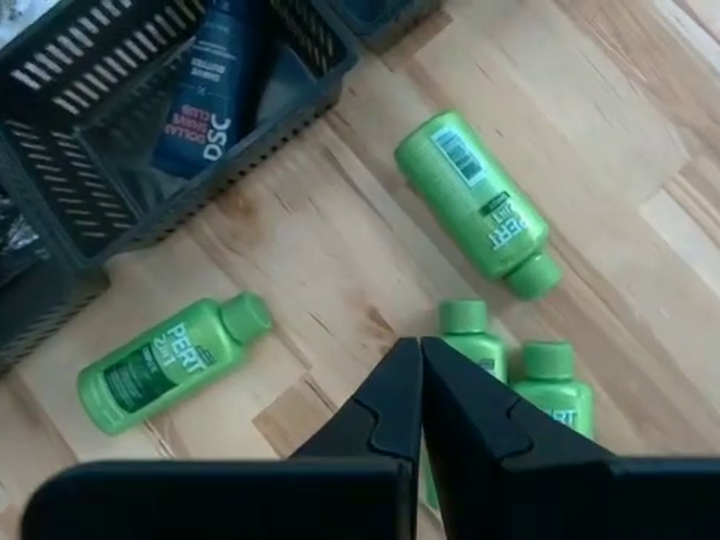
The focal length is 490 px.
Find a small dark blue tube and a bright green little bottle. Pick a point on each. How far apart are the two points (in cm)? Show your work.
Small dark blue tube: pixel (210, 119), depth ~ 25.2 cm
Bright green little bottle: pixel (560, 395), depth ~ 21.7 cm
Offset across the image ~ 21.5 cm
Depth offset = 25.2 - 21.7 = 3.5 cm
Total distance = sqrt(offset across the image**2 + depth offset**2) = sqrt(21.5**2 + 3.5**2) = 21.8 cm
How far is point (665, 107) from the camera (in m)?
0.246
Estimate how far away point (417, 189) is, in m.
0.241
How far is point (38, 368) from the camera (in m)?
0.268
